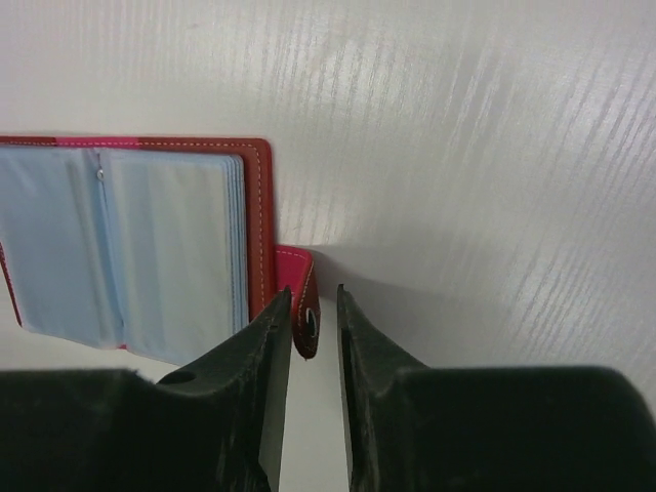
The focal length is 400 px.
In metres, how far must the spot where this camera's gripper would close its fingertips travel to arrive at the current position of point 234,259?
0.040

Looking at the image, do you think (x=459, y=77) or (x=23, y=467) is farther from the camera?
(x=459, y=77)

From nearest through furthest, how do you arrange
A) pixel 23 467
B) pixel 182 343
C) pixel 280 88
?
pixel 23 467 < pixel 280 88 < pixel 182 343

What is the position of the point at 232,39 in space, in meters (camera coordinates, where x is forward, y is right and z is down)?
(0.143, -0.035, -0.075)

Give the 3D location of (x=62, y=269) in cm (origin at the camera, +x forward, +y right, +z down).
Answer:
(19.6, -13.3, 1.0)

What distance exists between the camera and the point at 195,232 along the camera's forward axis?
6.59 inches

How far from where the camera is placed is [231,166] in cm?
15.0

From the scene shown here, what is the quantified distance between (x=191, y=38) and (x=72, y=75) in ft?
0.200

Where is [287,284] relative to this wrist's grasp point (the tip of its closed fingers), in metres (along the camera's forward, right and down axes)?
(0.014, -0.011, -0.005)

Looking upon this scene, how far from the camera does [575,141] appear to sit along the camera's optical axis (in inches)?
4.74

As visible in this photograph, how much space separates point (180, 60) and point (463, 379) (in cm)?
15.8

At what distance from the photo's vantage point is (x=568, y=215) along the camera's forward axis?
0.416 ft

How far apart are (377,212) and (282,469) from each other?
0.138 metres

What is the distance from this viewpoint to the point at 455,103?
0.127 metres

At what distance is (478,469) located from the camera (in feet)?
0.097

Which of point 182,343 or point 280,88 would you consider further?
point 182,343

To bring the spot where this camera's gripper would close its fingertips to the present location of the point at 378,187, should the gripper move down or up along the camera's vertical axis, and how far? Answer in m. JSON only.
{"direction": "up", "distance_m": 0.041}

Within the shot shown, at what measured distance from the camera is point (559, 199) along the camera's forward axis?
0.414 ft

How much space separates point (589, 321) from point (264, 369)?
11.0cm

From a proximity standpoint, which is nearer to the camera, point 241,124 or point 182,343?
point 241,124

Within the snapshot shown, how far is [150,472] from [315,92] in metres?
0.125

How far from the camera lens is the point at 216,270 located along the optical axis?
17.1 centimetres

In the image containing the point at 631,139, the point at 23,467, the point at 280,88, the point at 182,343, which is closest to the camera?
the point at 23,467

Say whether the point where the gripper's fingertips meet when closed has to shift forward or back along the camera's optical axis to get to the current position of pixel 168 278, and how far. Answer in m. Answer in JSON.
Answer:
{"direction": "forward", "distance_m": 0.032}

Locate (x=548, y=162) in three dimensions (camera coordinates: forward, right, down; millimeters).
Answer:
(124, 68, -27)

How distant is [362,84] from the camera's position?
134 millimetres

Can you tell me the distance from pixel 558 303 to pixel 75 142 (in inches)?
8.12
